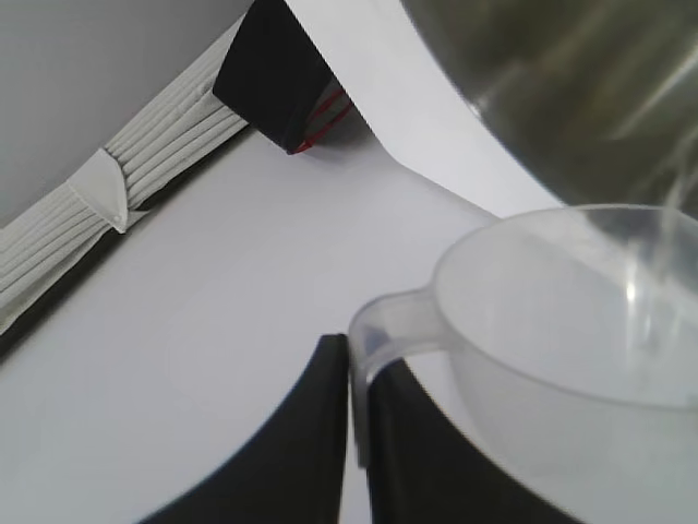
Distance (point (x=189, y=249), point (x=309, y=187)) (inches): 5
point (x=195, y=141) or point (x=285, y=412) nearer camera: point (x=285, y=412)
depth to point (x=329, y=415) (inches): 3
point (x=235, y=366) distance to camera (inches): 17
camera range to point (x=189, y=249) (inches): 21
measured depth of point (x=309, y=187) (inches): 20
